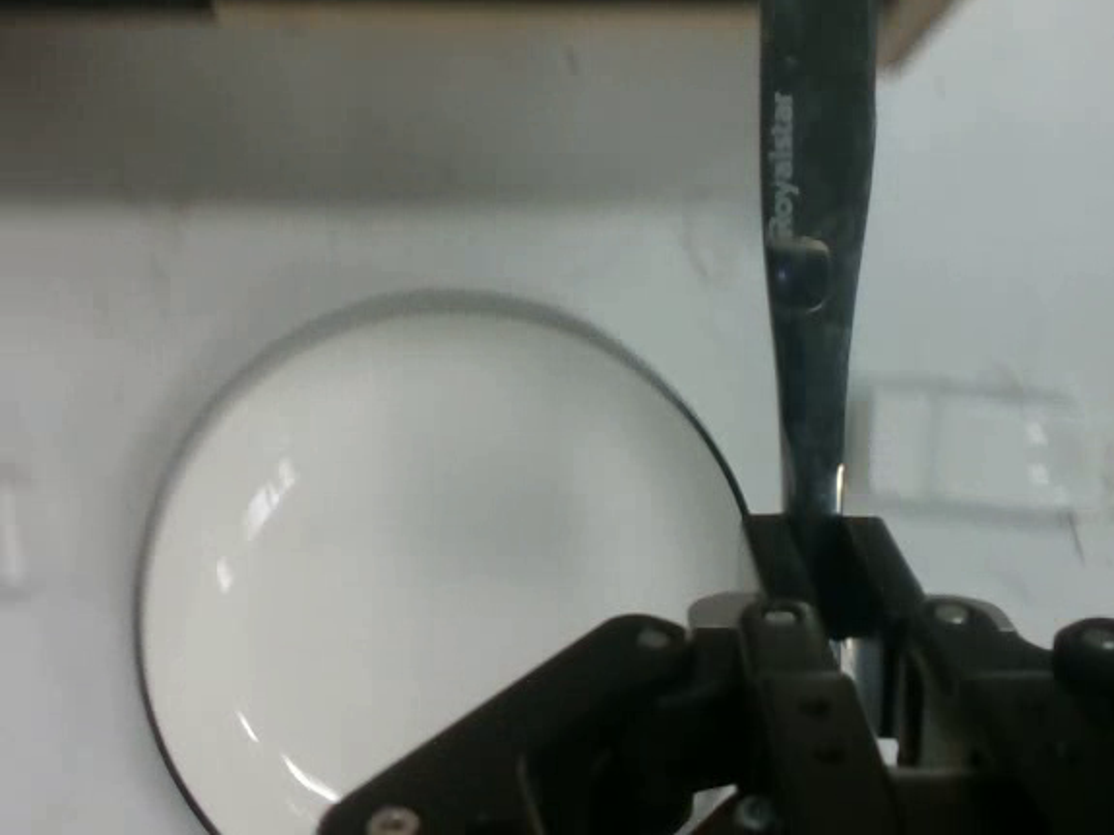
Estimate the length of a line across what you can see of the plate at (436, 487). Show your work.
Actual size ≈ 17.5 cm
Opposite edges: (141, 675), (657, 382)
Apparent size = √((657 − 141)² + (675 − 382)²) = 593 px
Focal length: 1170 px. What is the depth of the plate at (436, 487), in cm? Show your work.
Distance = focal length × actual size / apparent size = 1170 × 17.5 / 593 = 34.5 cm
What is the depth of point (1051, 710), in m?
0.109
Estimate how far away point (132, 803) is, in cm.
35.7
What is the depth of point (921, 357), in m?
0.380
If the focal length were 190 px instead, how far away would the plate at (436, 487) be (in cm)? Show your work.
Distance = focal length × actual size / apparent size = 190 × 17.5 / 593 = 5.6 cm
